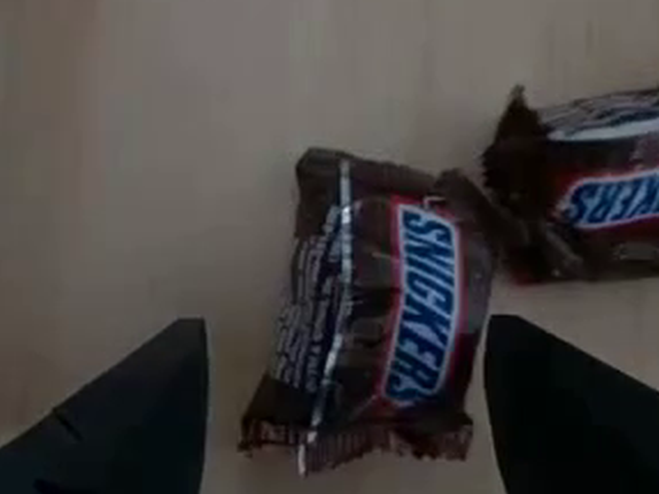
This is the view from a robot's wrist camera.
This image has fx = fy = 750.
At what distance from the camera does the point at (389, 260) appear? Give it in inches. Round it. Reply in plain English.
The point at (389, 260) has a depth from the camera of 4in.
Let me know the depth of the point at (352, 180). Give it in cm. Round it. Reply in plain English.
Seen from the camera, the point at (352, 180) lies at a depth of 11cm.
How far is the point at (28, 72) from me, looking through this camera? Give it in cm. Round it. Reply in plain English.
Looking through the camera, the point at (28, 72) is about 12cm away.
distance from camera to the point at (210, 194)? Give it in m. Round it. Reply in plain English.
The point at (210, 194) sits 0.12m from the camera.
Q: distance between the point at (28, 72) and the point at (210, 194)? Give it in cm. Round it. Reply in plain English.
The actual distance between the point at (28, 72) and the point at (210, 194) is close to 4cm.
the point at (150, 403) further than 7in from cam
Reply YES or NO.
NO.
